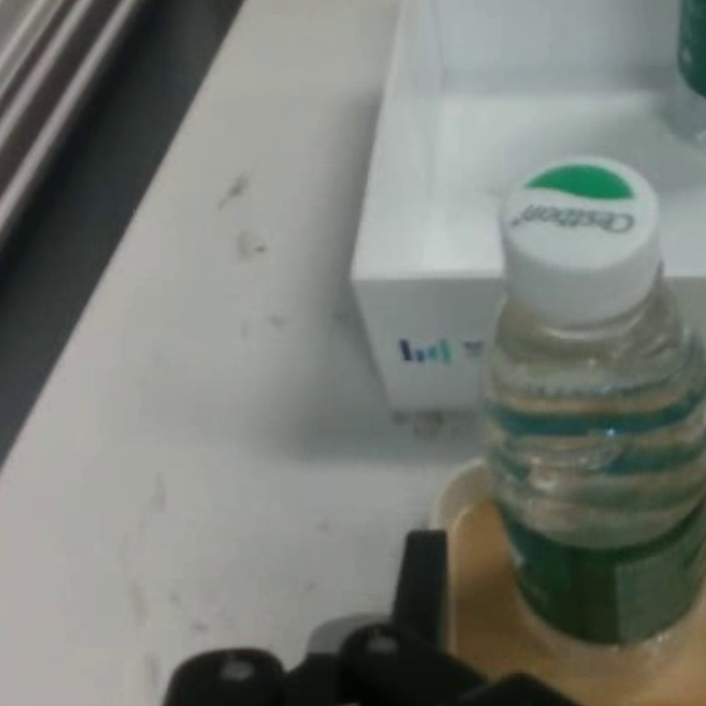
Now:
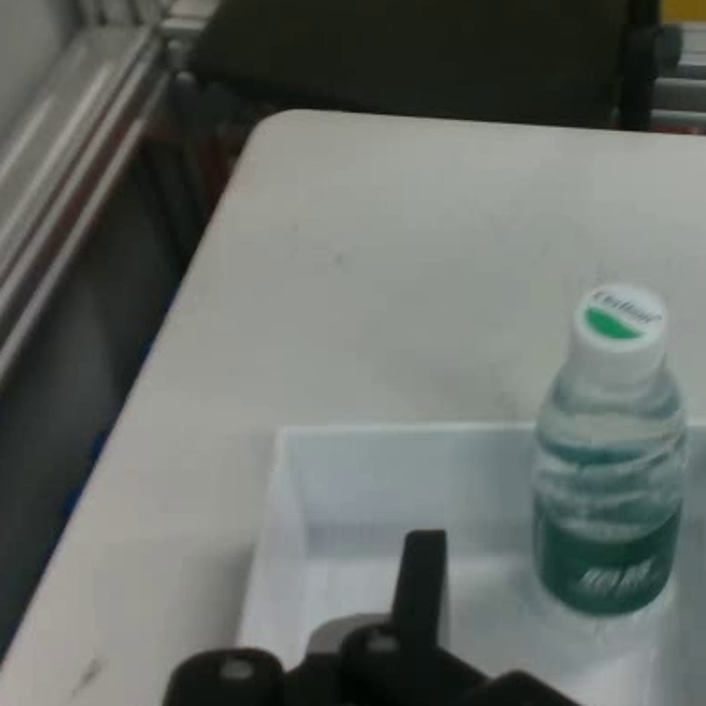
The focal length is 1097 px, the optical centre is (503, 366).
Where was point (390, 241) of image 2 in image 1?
out of view
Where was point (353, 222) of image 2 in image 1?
out of view
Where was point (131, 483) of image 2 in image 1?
[266, 43]
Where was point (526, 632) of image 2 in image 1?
[663, 153]
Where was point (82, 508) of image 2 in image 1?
[220, 64]
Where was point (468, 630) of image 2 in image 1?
[603, 152]
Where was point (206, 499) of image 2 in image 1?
[339, 55]
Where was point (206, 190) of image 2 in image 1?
out of view
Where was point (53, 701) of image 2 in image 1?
[200, 210]
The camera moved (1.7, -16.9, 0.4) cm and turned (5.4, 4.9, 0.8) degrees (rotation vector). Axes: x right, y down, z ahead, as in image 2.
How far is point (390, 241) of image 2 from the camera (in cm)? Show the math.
Same point in image 1: out of view, so can't triangulate
Depth by eye ≈ 67.1 cm
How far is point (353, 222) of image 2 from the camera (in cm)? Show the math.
Same point in image 1: out of view, so can't triangulate
Depth by eye ≈ 68.2 cm
